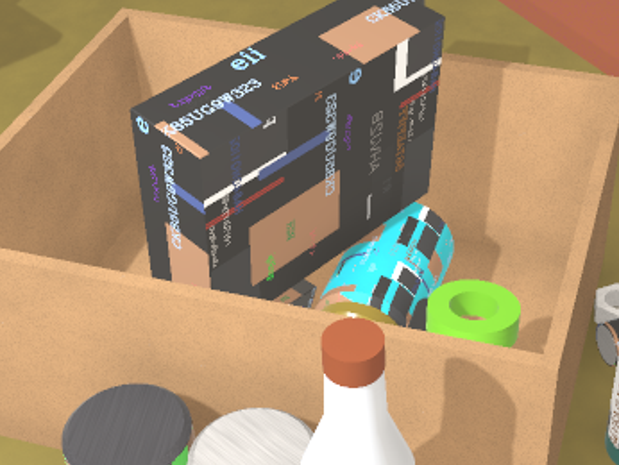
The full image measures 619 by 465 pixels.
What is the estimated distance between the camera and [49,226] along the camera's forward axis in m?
0.87

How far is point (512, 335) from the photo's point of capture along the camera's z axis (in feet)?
2.39

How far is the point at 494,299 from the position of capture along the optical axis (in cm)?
74.6

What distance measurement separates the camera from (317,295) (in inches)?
35.72

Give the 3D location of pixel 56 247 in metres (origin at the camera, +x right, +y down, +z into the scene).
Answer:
(-0.189, 0.011, 0.881)

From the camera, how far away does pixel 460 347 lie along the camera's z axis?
0.62m

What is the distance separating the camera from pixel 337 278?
2.637ft

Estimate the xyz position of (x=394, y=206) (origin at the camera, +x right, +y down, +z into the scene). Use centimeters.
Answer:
(6.1, -1.9, 83.4)

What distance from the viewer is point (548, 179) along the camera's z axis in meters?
0.89

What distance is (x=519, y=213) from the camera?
0.92 m

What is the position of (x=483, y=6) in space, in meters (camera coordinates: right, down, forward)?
(0.190, -0.247, 1.262)

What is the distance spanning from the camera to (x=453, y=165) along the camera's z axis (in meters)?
0.91
